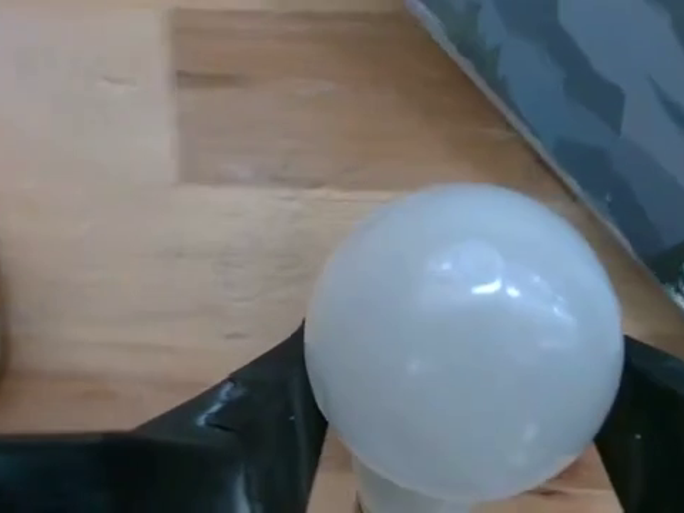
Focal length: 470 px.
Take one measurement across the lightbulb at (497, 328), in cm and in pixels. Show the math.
Physical span ≈ 5.6 cm
Endpoints: (323, 410), (608, 276)
Span in the image = √((608 − 323)² + (410 − 276)²) = 315 px
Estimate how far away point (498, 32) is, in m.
0.095
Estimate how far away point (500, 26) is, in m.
0.095
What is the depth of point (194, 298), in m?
0.126
